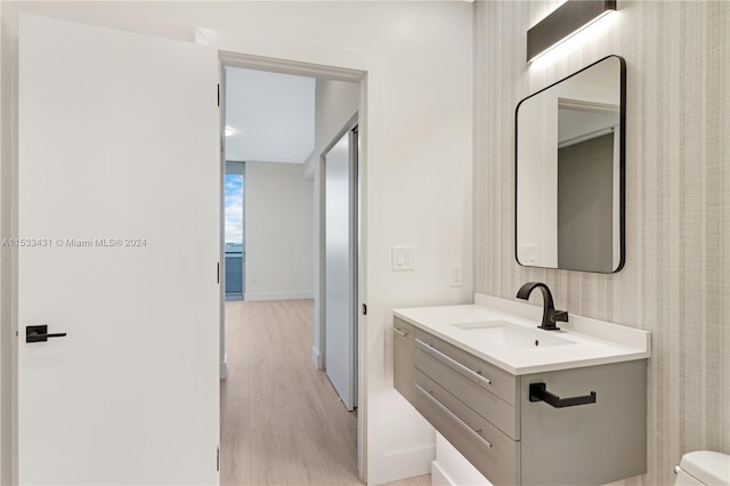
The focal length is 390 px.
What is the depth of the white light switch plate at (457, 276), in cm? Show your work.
Endpoints: (456, 263), (456, 286)
True size ≈ 13.3 cm
Apparent size = 286 − 263 = 23 px
Depth = focal length × true size ÷ apparent size = 390 × 13.3 ÷ 23 = 225.5 cm
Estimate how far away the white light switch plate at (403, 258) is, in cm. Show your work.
Endpoints: (403, 246), (403, 271)
True size ≈ 13.2 cm
Apparent size = 271 − 246 = 25 px
Depth = focal length × true size ÷ apparent size = 390 × 13.2 ÷ 25 = 205.9 cm
